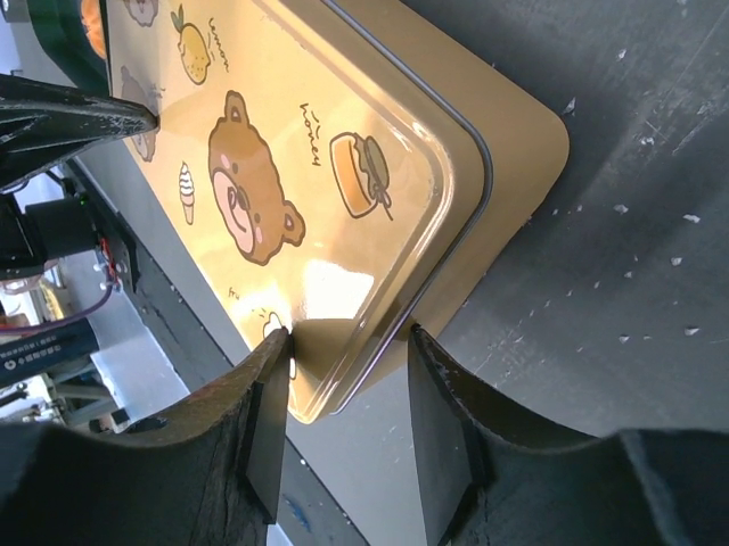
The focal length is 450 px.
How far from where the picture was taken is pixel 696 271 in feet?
0.36

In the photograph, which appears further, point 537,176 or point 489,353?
point 489,353

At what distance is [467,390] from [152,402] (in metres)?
0.63

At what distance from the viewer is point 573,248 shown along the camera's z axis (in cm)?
13.0

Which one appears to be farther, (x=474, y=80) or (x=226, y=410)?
(x=474, y=80)

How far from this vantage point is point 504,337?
0.16 metres

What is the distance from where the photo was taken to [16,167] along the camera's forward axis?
0.607 feet

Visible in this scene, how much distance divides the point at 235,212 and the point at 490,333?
10.1 centimetres

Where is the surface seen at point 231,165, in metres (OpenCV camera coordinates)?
(-0.044, -0.037, 0.148)

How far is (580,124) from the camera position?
11.8 centimetres

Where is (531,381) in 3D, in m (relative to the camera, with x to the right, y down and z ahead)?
(0.059, 0.037, 0.156)

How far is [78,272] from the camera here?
27.99 inches

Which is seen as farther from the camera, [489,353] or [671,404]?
[489,353]

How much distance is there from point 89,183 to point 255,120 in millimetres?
471

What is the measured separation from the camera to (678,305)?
0.377ft

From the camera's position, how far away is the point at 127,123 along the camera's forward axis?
17.9 cm

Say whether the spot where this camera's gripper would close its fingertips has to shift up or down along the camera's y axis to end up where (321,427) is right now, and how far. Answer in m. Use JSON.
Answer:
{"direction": "down", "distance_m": 0.076}

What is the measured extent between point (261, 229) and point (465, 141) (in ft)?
0.25

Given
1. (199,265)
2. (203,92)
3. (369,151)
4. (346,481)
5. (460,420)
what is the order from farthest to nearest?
(346,481)
(199,265)
(203,92)
(369,151)
(460,420)

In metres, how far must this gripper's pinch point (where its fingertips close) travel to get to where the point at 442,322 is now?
0.03

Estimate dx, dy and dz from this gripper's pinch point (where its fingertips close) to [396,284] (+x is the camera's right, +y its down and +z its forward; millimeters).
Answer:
(11, -18, -42)

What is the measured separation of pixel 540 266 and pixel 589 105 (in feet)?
0.16

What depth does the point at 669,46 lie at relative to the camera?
9.9 cm

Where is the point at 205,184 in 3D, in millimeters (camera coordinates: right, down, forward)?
(-59, -34, 166)

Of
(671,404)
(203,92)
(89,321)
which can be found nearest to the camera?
(671,404)

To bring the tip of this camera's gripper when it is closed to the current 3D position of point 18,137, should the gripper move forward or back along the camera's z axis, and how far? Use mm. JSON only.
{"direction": "forward", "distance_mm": 25}

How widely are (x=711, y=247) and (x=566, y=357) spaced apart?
0.175ft
